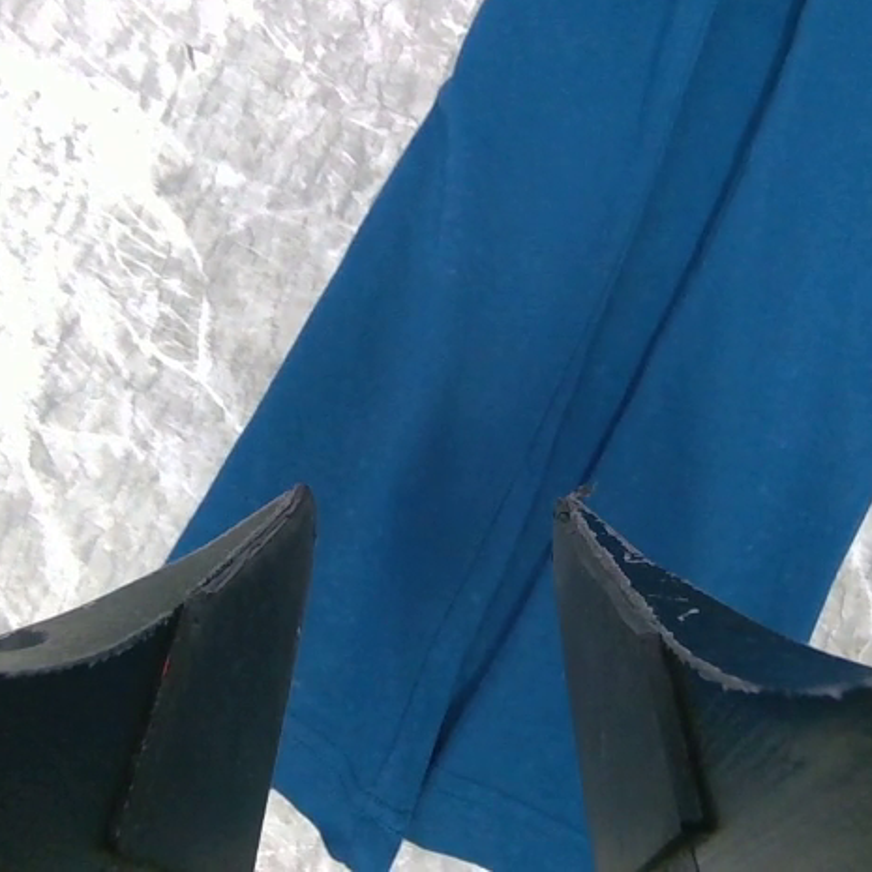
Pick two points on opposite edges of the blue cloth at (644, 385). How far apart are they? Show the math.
True size ≈ 21.0 cm
Edges: (363, 227), (865, 510)
Size in the image = sqrt((865 - 363)^2 + (510 - 227)^2) = 576 px
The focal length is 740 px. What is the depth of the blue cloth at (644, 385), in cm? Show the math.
Depth = focal length * true size / size in the image = 740 * 21.0 / 576 = 27.0 cm
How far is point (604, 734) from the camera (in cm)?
9.9
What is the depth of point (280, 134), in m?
0.276
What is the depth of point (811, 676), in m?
0.066
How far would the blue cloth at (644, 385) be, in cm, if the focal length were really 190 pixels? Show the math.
Depth = focal length * true size / size in the image = 190 * 21.0 / 576 = 6.9 cm
